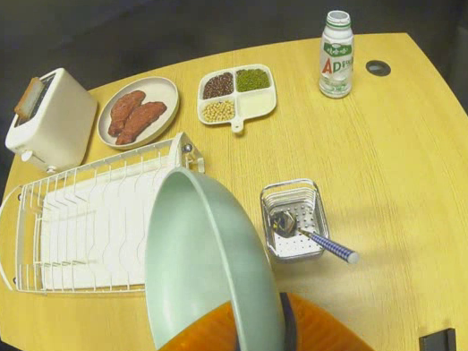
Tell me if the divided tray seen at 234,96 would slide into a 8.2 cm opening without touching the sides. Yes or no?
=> no
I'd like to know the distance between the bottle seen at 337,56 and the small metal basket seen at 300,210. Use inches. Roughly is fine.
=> 11 in
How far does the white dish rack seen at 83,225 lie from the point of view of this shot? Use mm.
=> 456 mm
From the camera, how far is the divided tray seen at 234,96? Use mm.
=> 529 mm
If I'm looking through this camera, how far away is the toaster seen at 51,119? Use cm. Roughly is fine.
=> 43 cm
